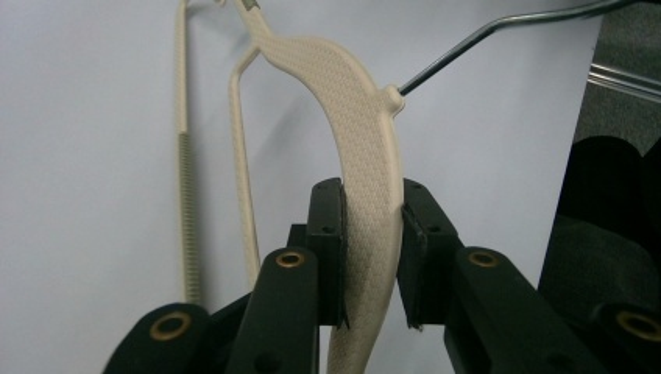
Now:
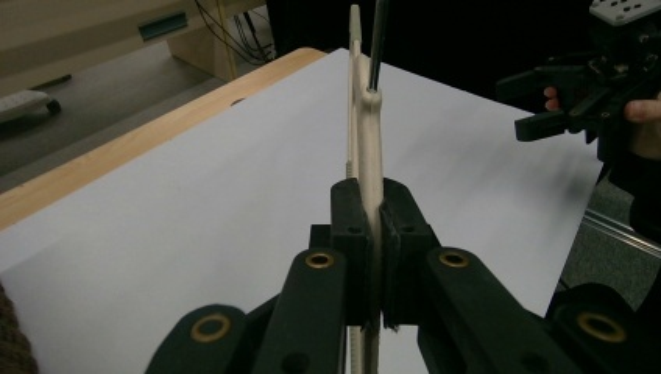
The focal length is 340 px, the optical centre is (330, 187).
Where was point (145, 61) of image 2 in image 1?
out of view
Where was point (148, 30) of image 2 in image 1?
out of view
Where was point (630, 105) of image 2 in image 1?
out of view
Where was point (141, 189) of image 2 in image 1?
out of view
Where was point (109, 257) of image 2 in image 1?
out of view
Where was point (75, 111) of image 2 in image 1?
out of view
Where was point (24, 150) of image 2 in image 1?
out of view
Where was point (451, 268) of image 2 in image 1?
on the gripper
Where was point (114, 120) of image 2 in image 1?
out of view
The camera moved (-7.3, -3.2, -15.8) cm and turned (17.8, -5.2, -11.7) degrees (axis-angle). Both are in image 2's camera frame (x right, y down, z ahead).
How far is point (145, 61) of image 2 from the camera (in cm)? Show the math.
Match in image 1: out of view, so can't triangulate
Depth by eye ≈ 195.6 cm
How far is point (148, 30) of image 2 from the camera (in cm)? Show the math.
Match in image 1: out of view, so can't triangulate
Depth by eye ≈ 136.0 cm
